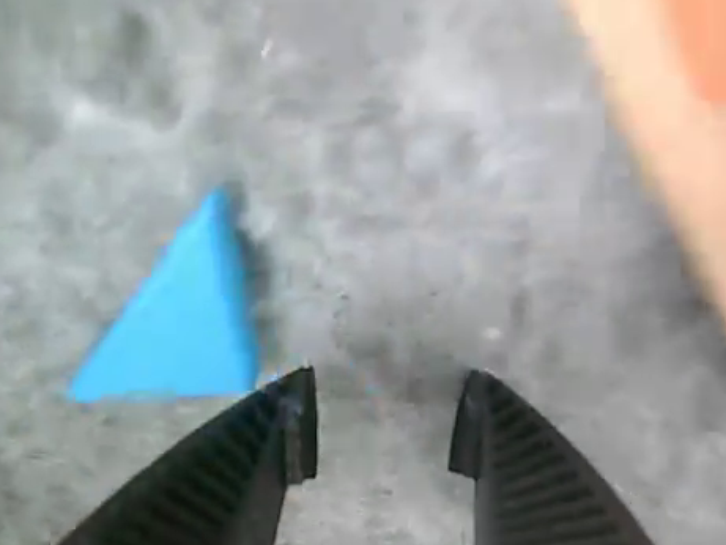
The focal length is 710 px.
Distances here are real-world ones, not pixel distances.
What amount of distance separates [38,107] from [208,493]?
0.216ft

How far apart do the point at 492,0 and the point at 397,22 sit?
1.4cm

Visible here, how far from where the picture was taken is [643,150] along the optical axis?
11.1 cm

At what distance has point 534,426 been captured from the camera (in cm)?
11.2

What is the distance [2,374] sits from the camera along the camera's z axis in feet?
0.442

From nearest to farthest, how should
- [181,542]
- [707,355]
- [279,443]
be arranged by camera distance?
[181,542] < [279,443] < [707,355]

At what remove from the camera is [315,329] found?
5.15 inches

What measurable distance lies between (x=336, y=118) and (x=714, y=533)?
11.8cm

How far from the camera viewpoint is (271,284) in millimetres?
127

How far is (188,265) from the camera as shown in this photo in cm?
12.0

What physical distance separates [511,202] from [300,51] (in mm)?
42

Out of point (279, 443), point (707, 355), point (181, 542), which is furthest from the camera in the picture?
point (707, 355)

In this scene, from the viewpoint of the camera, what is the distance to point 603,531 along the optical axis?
90 millimetres

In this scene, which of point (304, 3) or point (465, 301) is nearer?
point (304, 3)

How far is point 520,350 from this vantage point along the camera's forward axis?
0.133 m

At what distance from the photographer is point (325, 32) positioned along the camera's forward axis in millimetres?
108

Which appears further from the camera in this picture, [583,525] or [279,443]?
[279,443]

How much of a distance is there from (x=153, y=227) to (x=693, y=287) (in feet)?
0.310

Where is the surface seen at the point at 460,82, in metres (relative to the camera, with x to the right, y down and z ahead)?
(0.015, -0.029, 0.111)

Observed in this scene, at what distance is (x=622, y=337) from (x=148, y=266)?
86 mm

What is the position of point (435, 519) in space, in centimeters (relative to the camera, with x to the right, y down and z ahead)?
(1.5, 5.2, 15.1)

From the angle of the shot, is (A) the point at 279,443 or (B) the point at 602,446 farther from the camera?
(B) the point at 602,446

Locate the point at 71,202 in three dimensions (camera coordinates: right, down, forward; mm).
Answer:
(-49, -12, 119)
